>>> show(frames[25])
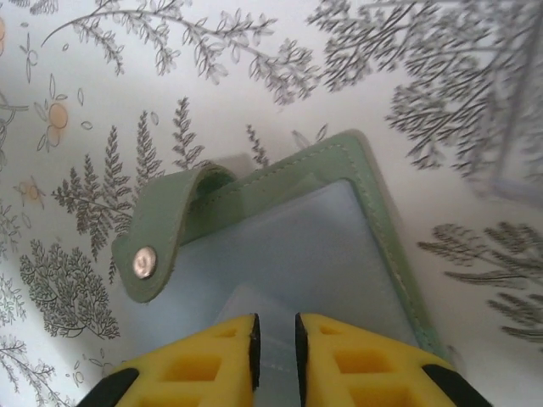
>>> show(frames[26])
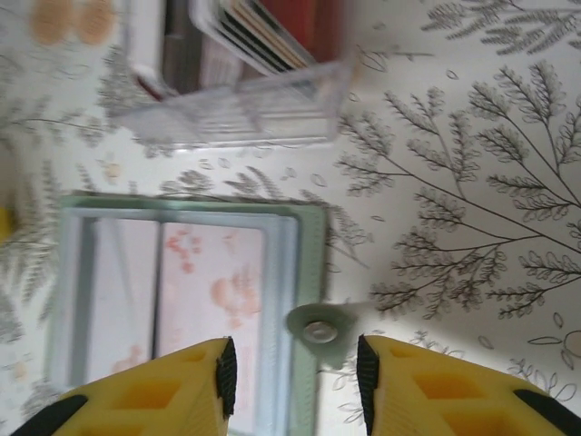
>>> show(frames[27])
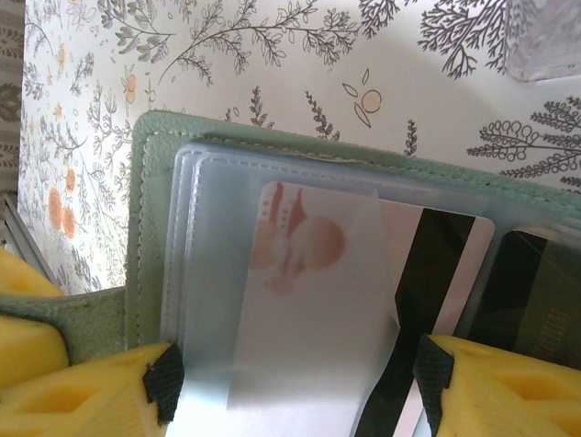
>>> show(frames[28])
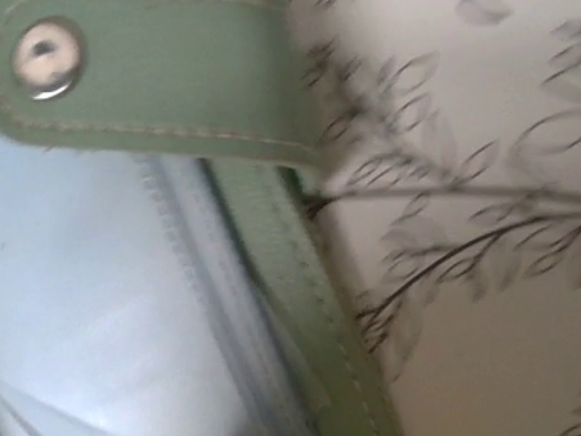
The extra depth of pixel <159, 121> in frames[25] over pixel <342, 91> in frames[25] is 3 centimetres.
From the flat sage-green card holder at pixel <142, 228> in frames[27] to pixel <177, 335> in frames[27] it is 3 centimetres.
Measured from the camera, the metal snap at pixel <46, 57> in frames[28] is 8 centimetres away.
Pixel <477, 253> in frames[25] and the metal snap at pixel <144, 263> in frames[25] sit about 10 centimetres from each other.
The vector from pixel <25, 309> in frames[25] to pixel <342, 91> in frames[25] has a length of 20 centimetres.
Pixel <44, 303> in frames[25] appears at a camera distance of 17 centimetres.
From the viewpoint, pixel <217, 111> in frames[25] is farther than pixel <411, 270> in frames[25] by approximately 2 centimetres.
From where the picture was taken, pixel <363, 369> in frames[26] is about 9 centimetres away.
